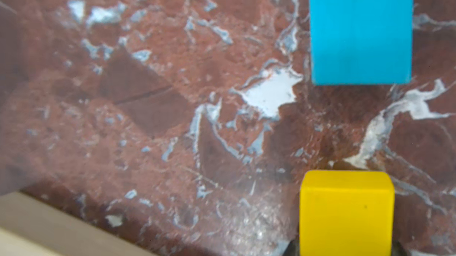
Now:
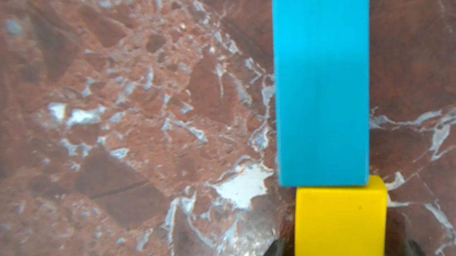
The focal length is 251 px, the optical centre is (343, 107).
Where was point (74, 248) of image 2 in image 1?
[100, 156]
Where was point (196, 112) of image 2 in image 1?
[220, 9]
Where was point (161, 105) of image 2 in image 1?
[184, 2]
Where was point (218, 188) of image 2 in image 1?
[244, 94]
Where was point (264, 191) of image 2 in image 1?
[292, 98]
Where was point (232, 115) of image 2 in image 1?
[259, 13]
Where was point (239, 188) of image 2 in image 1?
[266, 95]
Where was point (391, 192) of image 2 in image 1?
[429, 102]
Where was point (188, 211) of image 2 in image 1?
[214, 119]
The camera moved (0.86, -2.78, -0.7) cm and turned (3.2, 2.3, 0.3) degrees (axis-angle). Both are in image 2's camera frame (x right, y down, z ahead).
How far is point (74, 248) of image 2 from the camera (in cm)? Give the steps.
Match in image 1: (100, 156)
Lens distortion: small, but non-square pixels can throw off triangulation
Depth by eye ~ 9.6 cm
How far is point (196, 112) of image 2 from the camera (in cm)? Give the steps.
Match in image 1: (220, 9)
Lens distortion: small, but non-square pixels can throw off triangulation
Depth by eye ~ 9.2 cm
